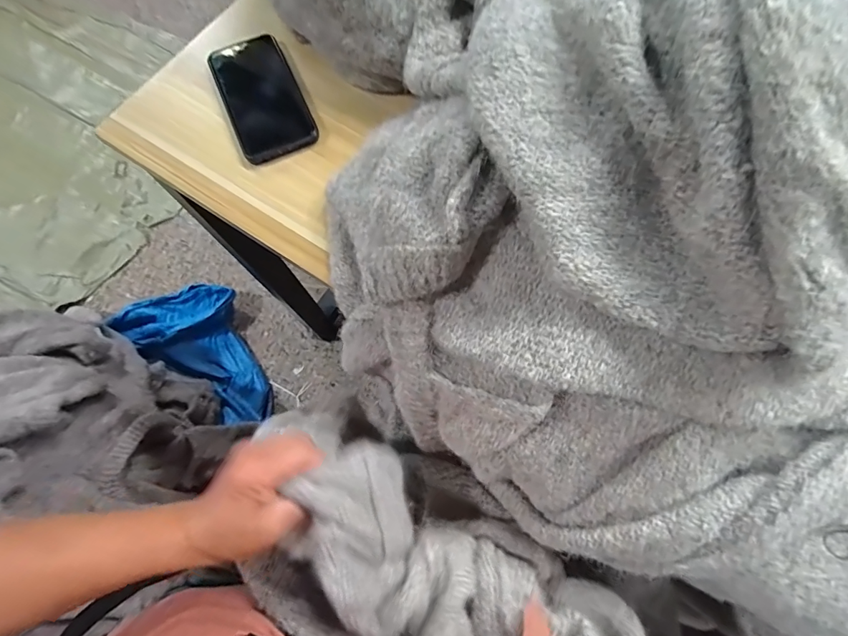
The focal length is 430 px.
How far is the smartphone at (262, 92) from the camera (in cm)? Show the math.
Opposite edges: (241, 41), (285, 155)
Real span across the line of sight ≈ 12.9 cm
Span in the image = √((285 − 241)² + (155 − 41)²) = 122 px
Depth = focal length × real span ÷ span in the image = 430 × 12.9 ÷ 122 = 45.5 cm
